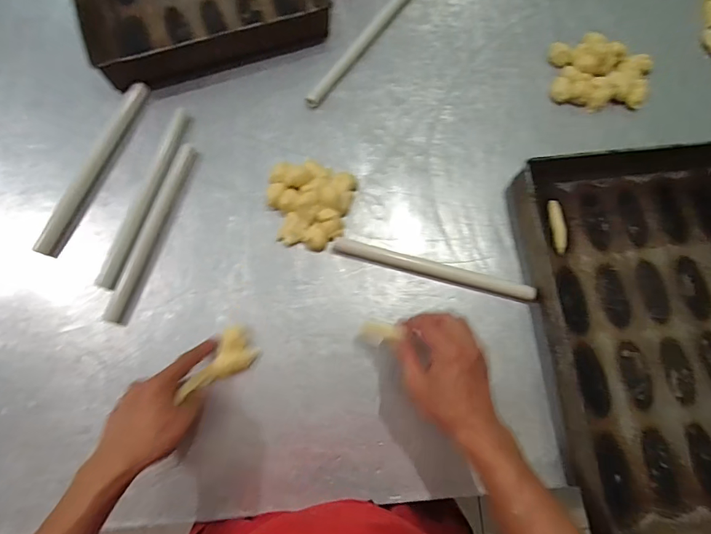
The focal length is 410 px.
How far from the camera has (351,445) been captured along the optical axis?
53.8cm

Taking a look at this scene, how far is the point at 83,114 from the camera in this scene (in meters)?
0.616

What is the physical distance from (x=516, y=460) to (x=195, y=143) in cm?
58.9

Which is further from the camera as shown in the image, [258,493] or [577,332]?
[577,332]

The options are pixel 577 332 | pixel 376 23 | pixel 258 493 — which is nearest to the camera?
pixel 258 493

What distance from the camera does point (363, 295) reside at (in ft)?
1.885

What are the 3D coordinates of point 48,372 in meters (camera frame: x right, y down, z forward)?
(-0.416, 0.143, 0.553)

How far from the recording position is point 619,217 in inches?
24.27

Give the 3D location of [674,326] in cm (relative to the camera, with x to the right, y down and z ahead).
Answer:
(45.0, 8.4, 58.3)

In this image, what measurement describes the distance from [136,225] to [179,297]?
0.120 m

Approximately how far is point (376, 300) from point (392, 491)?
243mm

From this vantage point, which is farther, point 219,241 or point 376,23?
point 376,23

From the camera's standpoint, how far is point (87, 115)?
0.617 meters

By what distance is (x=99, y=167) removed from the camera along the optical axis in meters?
0.594

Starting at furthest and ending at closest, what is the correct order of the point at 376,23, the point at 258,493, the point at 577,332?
the point at 376,23
the point at 577,332
the point at 258,493

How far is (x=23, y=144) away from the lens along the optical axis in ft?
1.986

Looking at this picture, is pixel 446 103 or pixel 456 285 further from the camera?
pixel 446 103

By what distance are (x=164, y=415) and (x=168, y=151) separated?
0.377 metres

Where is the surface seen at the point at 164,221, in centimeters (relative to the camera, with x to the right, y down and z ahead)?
(-27.4, -6.5, 58.5)

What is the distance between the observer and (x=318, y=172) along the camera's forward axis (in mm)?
585

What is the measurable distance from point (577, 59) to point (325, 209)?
466 mm

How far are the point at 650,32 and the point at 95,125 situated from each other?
0.916 metres

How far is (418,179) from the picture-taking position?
2.068 feet
